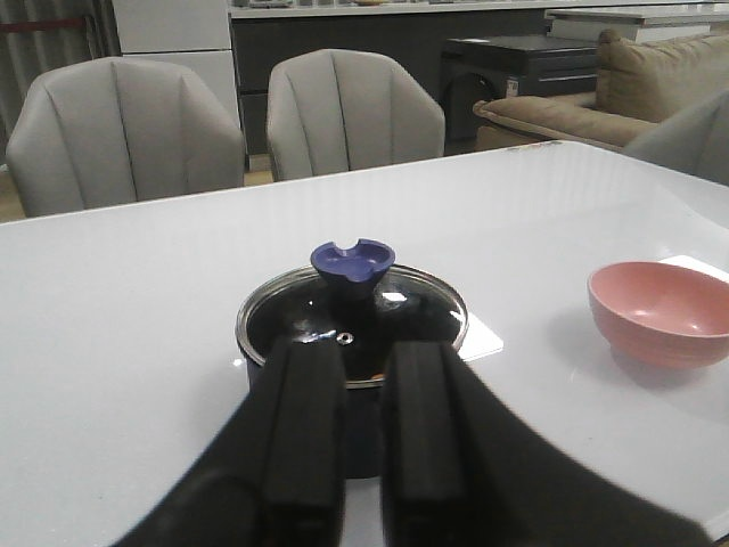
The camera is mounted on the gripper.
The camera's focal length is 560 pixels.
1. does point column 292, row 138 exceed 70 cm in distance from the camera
yes
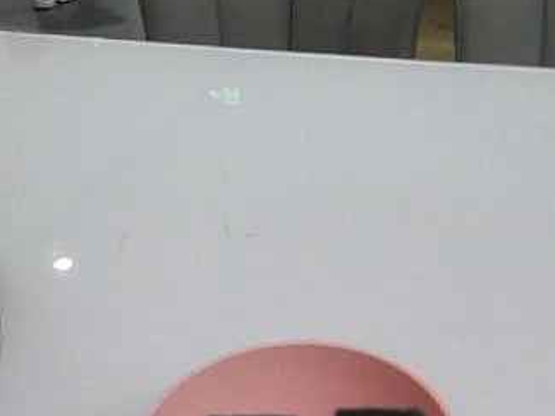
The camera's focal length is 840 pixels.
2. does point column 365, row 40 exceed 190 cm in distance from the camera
no
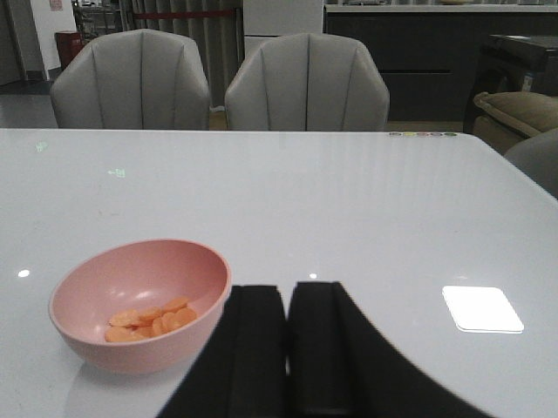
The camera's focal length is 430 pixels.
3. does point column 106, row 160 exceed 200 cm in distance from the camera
no
